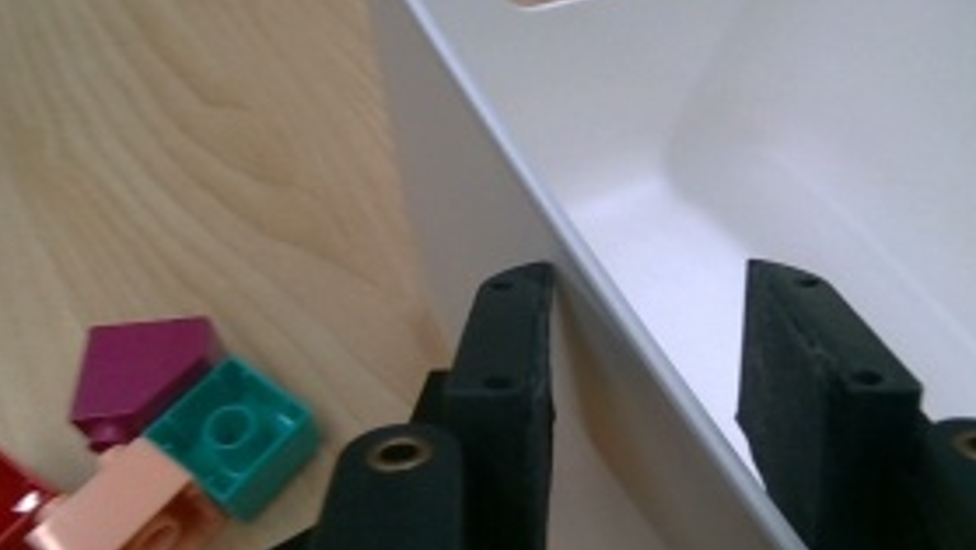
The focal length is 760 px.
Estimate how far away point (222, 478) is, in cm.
20.5
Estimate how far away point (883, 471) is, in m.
0.07
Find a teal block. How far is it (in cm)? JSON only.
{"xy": [236, 432], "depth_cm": 21.2}
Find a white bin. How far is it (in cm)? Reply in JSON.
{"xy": [967, 103], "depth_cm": 23.9}
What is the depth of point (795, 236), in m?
0.27
